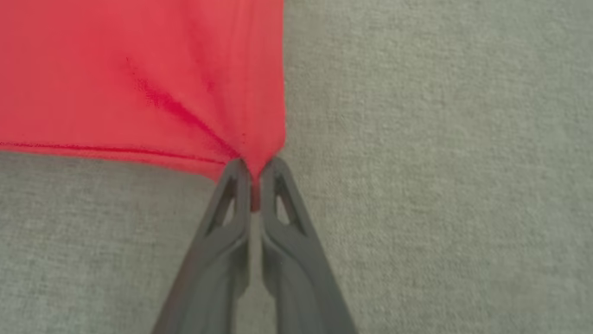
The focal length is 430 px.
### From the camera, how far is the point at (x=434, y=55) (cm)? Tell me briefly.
I'd estimate 18.8 centimeters.

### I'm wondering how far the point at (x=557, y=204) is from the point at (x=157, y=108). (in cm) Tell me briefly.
It comes to 15.6 centimeters.

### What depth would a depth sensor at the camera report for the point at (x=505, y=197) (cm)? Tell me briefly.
16.4 centimeters.

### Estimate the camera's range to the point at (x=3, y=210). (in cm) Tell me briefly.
It's 14.1 centimeters away.

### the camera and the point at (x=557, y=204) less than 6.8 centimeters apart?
no

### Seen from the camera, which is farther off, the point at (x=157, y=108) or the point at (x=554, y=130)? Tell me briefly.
The farther one is the point at (x=554, y=130).

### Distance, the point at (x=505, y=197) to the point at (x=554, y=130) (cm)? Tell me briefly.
About 4.1 centimeters apart.

